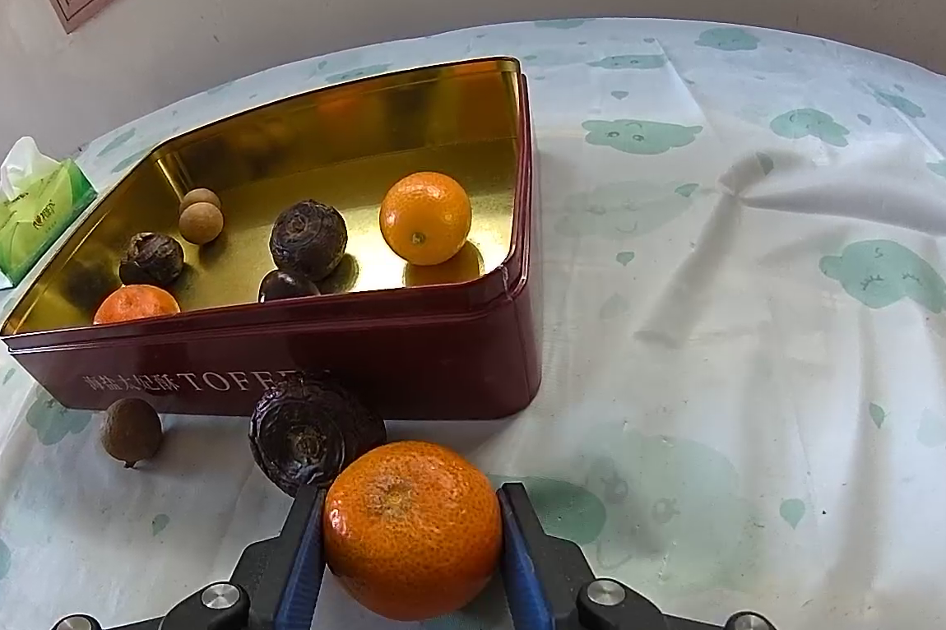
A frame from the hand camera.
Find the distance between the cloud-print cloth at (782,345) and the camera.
The cloud-print cloth at (782,345) has a depth from the camera of 13.2 centimetres.
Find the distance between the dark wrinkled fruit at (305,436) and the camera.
The dark wrinkled fruit at (305,436) has a depth from the camera of 13.1 centimetres.
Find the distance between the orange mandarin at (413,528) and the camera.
The orange mandarin at (413,528) has a depth from the camera of 9.6 centimetres.
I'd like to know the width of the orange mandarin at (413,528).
Side to side, the width of the orange mandarin at (413,528) is about 3.7 centimetres.
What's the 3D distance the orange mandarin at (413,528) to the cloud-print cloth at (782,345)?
From the orange mandarin at (413,528) to the cloud-print cloth at (782,345) it is 13.1 centimetres.
